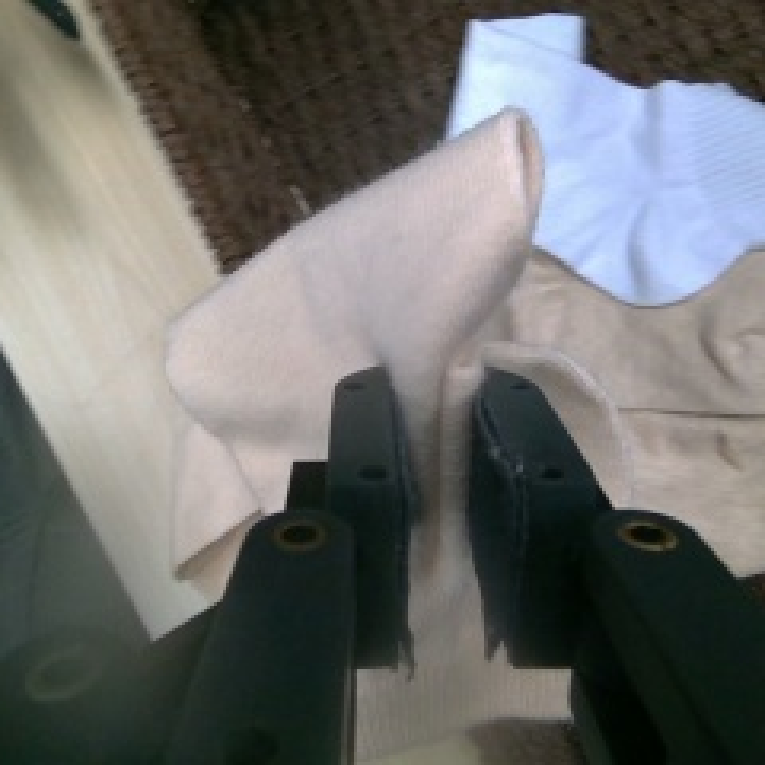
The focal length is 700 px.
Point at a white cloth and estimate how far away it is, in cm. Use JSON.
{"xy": [690, 183], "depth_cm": 26.3}
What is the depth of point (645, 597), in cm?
6.1
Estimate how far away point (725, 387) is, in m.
0.25
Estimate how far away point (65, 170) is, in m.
0.33
